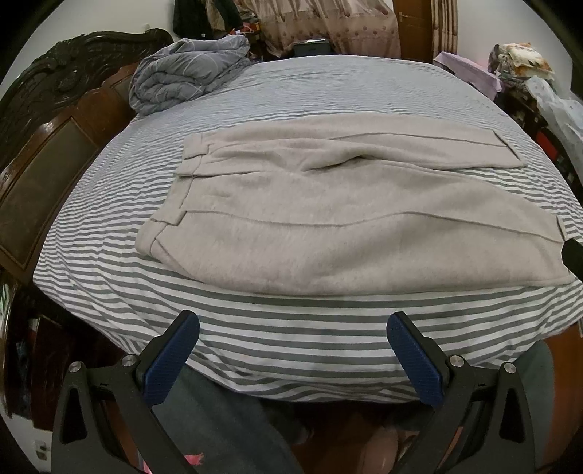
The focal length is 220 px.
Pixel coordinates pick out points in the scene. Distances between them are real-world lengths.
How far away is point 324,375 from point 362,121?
0.474 metres

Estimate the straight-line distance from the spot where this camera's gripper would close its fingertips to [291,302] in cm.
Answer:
11.5

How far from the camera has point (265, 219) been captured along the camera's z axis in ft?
0.992

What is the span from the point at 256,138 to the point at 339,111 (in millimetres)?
219

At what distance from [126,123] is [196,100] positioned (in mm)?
523

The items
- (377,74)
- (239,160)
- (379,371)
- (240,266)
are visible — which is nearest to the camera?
(379,371)

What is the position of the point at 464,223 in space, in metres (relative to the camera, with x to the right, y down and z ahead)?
(0.241, -0.031, 0.243)

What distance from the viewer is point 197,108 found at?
65.6cm

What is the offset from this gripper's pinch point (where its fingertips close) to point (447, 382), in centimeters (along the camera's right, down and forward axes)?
(5.7, 1.5, -7.6)

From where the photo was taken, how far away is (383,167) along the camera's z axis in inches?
12.29

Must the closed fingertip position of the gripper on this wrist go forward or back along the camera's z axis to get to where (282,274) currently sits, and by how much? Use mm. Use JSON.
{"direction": "forward", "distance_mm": 106}

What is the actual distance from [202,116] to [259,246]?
1.904 ft

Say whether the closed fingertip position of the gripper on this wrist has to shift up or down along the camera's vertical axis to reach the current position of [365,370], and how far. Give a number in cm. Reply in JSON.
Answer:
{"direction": "down", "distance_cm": 9.2}

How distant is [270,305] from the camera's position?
243mm

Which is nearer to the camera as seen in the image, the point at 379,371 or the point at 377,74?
the point at 379,371

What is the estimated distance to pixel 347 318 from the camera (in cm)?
22.3

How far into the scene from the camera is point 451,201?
260 millimetres

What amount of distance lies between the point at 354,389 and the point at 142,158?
0.720 meters

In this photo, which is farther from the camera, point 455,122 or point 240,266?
point 455,122

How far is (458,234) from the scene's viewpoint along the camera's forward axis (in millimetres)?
236

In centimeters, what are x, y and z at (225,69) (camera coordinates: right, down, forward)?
(-34.3, -91.2, 86.0)

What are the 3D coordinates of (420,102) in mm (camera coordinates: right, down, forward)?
(380, -420, 477)

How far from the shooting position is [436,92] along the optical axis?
21.34 inches

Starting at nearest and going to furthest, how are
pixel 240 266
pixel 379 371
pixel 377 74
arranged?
pixel 379 371, pixel 240 266, pixel 377 74

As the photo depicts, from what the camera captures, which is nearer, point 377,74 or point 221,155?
point 221,155

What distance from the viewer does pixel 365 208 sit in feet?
0.953

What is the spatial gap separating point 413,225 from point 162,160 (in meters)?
0.554
